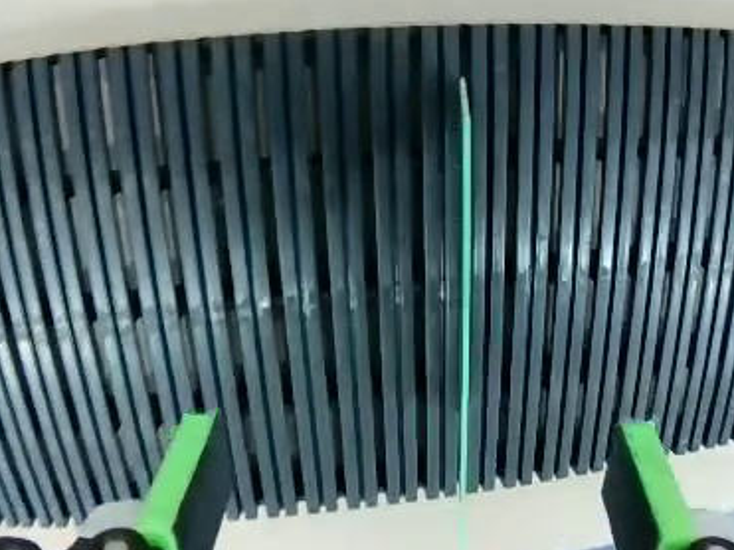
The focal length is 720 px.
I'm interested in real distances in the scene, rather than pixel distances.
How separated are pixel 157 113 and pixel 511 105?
11.2 cm

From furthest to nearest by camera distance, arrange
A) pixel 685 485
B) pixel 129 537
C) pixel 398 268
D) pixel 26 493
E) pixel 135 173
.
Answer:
1. pixel 685 485
2. pixel 26 493
3. pixel 398 268
4. pixel 135 173
5. pixel 129 537

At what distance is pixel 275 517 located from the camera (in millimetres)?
267

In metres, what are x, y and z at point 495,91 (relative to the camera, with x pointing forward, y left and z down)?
(0.213, -0.040, -0.057)

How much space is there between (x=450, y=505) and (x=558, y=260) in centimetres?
12.4

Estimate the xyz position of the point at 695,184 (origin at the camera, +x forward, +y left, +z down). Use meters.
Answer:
(0.237, -0.120, -0.032)

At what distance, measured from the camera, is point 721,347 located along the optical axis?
0.267m

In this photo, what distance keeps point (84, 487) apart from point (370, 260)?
14.2 cm

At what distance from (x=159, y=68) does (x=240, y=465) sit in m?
0.145

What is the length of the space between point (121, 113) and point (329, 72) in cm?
6.4

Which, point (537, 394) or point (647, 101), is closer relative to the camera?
point (647, 101)

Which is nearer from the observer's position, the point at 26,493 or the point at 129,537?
the point at 129,537

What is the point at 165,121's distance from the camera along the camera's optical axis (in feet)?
0.671

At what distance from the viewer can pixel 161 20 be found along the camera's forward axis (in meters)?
0.213

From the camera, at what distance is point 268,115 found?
209mm

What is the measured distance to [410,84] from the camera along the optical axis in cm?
20.9

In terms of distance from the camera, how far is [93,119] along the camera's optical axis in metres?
0.201

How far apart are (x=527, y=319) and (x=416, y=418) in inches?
2.19

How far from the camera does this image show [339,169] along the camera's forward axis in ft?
0.721

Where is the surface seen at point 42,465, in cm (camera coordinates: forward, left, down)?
(24.5, 12.4, 7.4)

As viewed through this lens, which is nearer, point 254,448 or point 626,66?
point 626,66

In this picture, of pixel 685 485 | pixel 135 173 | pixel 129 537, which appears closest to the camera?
pixel 129 537

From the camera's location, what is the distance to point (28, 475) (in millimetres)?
246
